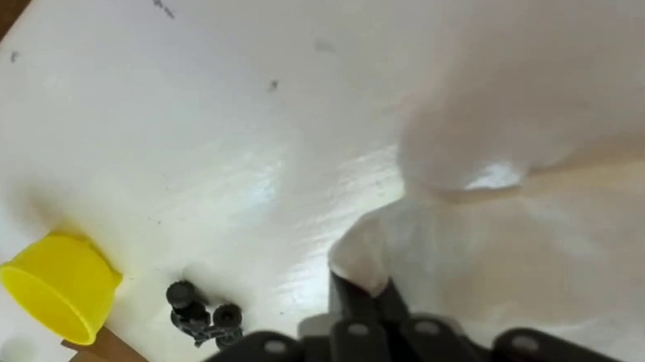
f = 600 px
**Between the yellow cup and the image centre, which has the larger pixel x-coordinate, the object or the centre? Return JSON.**
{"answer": "the centre"}

**Would the yellow cup appear on the left or right if this photo were shown mirrored? Return JSON.**
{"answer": "right"}

